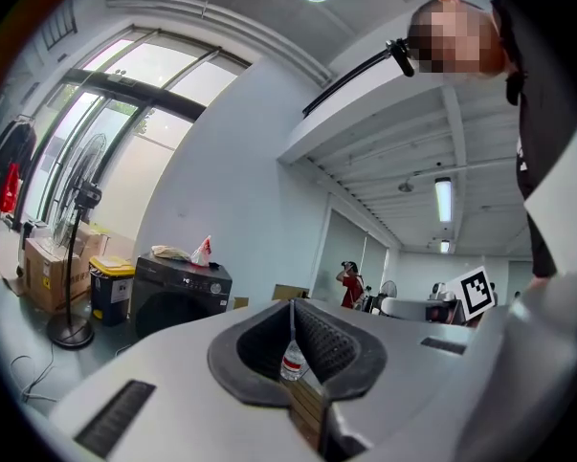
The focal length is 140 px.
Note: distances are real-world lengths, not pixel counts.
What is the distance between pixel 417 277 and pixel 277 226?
5280 millimetres

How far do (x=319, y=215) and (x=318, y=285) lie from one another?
1.33 meters

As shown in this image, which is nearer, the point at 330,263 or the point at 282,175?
the point at 282,175

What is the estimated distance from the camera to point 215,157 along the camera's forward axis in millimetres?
1534

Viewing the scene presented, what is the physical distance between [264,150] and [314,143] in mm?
743

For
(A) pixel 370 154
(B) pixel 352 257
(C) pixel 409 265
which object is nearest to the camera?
(A) pixel 370 154

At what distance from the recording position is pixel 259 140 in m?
1.84

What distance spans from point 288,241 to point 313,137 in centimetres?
140.1

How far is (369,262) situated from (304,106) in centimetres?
422.6

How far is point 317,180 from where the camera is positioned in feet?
7.64

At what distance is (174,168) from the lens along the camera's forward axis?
1290 mm

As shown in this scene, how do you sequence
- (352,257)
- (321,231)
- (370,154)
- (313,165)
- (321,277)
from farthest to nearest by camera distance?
(352,257) → (321,277) → (321,231) → (313,165) → (370,154)

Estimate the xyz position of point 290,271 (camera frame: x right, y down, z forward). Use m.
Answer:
(0.027, 0.603, 2.109)

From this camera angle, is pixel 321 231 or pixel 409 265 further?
pixel 409 265

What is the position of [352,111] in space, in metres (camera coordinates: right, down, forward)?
(0.555, -1.055, 0.987)

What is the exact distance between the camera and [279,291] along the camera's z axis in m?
1.98

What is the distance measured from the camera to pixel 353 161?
1934 millimetres

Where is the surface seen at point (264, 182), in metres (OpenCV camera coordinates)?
(-0.326, -0.663, 1.889)

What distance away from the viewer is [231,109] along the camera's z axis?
158.8 cm

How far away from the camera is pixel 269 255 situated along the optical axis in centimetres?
192.2

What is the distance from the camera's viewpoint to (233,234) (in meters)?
1.67

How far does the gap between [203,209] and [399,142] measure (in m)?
2.43

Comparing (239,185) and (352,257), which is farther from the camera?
(352,257)
